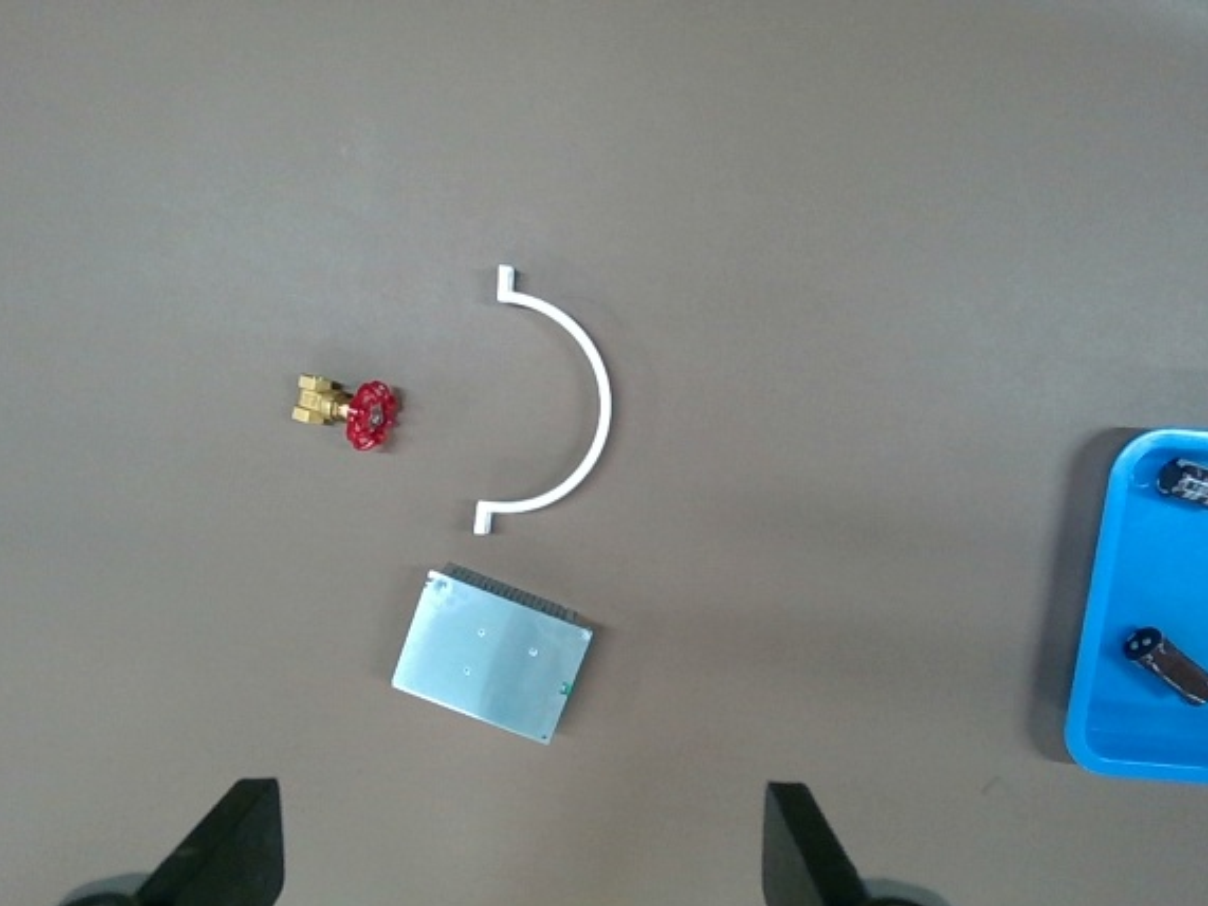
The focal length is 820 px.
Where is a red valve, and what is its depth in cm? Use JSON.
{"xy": [371, 413], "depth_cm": 59.4}
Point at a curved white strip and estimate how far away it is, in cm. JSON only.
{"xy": [508, 295], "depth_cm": 59.7}
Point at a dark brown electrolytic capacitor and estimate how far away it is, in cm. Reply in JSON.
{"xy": [1147, 646], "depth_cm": 60.1}
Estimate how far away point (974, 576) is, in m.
0.626
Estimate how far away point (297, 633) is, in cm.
66.3
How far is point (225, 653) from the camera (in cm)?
66.9
